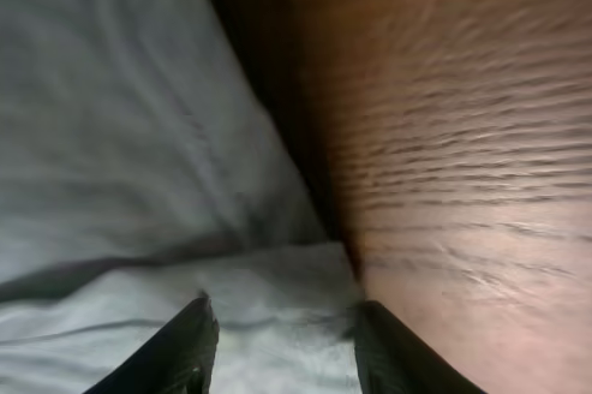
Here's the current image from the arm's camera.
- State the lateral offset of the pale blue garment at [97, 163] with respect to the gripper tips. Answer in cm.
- 4.7 cm left.
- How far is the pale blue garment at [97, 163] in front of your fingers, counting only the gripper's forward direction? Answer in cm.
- 1.8 cm.
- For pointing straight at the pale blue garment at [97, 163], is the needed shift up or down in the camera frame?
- Up.
